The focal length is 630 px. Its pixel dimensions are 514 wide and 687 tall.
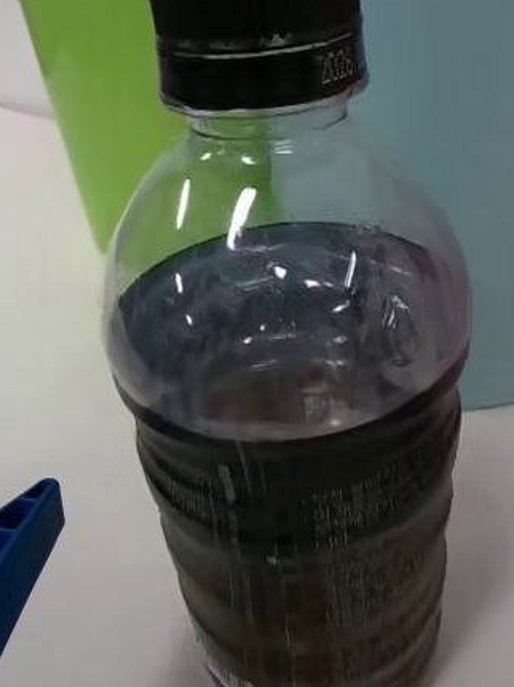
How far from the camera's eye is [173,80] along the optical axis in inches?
3.50

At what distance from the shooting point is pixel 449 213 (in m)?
0.20

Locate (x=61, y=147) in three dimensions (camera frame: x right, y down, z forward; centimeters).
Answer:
(-17.7, -17.8, 56.9)

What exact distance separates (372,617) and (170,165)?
3.83 inches

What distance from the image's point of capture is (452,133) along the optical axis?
0.19 m

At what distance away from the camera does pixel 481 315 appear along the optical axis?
22.7cm

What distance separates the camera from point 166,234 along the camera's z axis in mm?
99

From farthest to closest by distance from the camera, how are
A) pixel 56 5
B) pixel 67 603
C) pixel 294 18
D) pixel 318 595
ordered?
pixel 56 5 > pixel 67 603 > pixel 318 595 > pixel 294 18

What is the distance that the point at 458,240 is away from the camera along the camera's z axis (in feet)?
0.68

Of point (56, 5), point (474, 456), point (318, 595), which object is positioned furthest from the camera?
point (56, 5)

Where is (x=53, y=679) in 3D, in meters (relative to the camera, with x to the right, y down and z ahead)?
(-0.060, 0.100, 0.193)

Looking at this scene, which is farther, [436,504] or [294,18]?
[436,504]

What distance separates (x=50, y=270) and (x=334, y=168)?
32.4 centimetres

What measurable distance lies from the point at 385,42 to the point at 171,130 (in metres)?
0.16

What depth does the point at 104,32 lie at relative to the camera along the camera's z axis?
0.29m

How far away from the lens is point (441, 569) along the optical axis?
0.495ft

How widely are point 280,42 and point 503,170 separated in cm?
13.4

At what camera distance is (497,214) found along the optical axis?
201mm

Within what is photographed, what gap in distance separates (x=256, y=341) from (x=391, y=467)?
3.3 centimetres

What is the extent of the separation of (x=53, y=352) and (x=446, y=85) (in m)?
0.23

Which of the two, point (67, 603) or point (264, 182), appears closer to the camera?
point (264, 182)

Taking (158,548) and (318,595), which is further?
(158,548)

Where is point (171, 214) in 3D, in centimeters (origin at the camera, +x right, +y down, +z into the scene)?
(-1.3, -2.0, 9.8)
